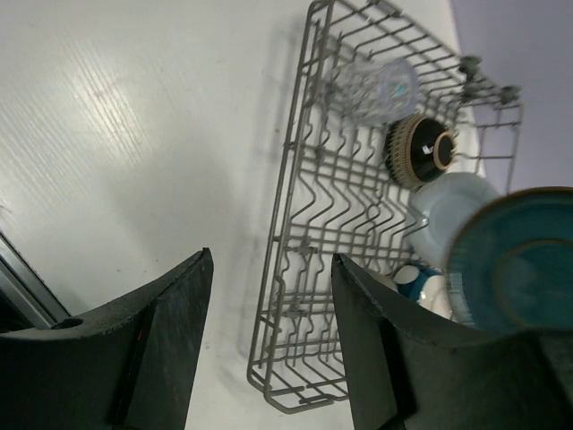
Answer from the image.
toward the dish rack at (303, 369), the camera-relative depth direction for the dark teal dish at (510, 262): farther
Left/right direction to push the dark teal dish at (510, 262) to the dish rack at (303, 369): left.
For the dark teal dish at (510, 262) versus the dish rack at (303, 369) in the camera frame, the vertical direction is up.
